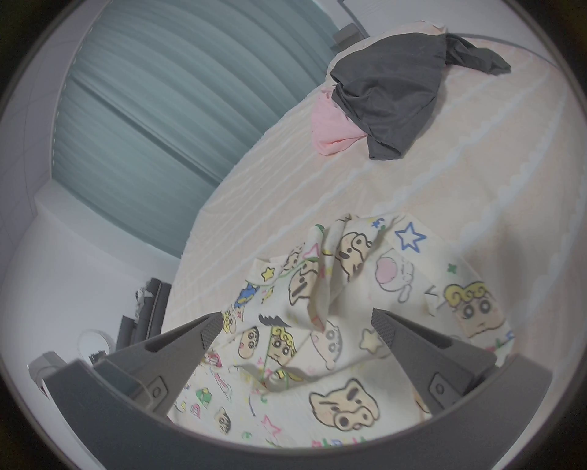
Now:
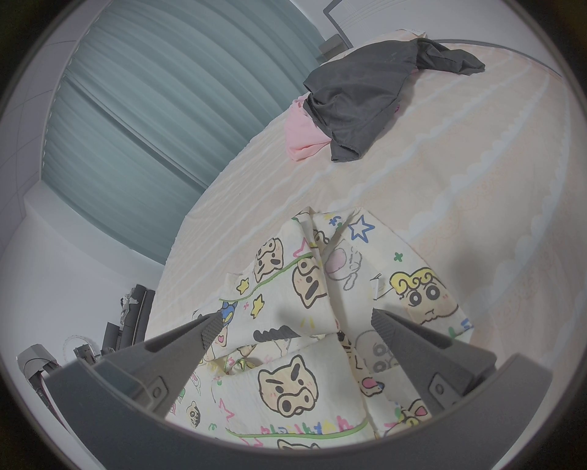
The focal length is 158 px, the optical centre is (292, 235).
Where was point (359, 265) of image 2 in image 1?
[412, 276]
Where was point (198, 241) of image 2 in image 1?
[216, 237]
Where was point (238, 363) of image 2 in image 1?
[276, 372]
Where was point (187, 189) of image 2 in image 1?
[200, 183]
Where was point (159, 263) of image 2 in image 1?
[175, 257]
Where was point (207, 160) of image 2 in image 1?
[220, 152]
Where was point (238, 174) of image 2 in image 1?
[256, 168]
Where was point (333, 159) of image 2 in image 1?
[371, 156]
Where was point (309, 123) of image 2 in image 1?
[339, 116]
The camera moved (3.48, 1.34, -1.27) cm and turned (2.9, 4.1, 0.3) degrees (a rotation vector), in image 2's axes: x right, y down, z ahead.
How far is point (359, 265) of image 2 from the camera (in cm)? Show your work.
Same point in image 1: (412, 276)
Lens distortion: too large to triangulate
Depth by eye ~ 12.6 cm
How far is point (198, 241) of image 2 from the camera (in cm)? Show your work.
Same point in image 1: (216, 237)
Lens distortion: too large to triangulate
Depth by eye ~ 51.9 cm
